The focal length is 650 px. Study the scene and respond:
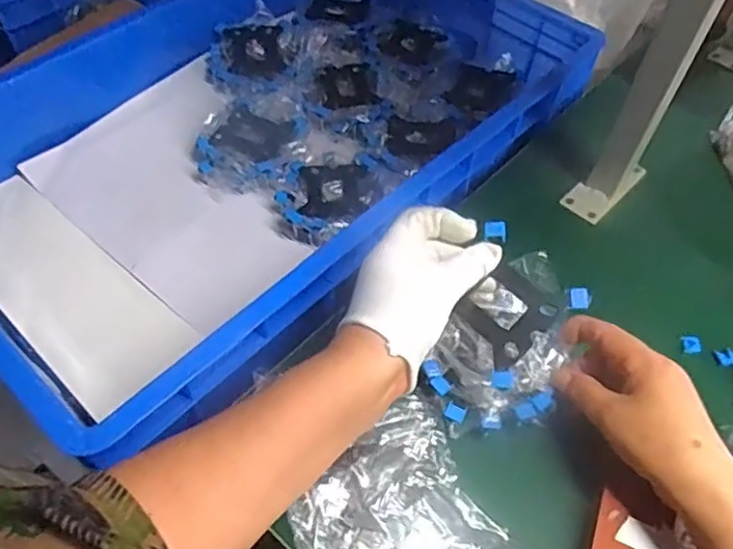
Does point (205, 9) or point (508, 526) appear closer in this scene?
point (508, 526)

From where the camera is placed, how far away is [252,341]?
49.3cm

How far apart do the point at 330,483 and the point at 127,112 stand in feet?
1.58

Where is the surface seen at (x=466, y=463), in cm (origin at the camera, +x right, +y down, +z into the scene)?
(7.3, 13.8, 47.7)

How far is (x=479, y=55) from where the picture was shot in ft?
2.61

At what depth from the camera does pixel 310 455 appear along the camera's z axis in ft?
1.30

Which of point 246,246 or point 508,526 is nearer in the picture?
point 508,526

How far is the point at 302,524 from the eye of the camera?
0.44 m

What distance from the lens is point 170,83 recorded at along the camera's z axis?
0.74 metres

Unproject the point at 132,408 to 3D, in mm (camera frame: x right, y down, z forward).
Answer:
(-157, 90, 433)

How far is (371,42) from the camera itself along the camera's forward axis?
0.79m

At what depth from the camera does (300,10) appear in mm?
839

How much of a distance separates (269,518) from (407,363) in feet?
0.42

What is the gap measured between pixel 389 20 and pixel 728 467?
2.077 ft

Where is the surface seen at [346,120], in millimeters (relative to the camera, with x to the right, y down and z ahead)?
(-23, -170, 718)

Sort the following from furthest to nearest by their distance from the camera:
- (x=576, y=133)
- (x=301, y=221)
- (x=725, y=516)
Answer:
(x=576, y=133) > (x=301, y=221) > (x=725, y=516)

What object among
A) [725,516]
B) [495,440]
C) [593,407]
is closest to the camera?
[725,516]

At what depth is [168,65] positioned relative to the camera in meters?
0.77

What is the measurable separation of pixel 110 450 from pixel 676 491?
0.35m

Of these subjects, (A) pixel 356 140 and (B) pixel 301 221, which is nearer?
(B) pixel 301 221

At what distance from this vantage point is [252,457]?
378mm

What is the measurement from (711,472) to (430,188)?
1.012ft

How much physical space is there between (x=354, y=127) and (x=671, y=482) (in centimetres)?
47.8
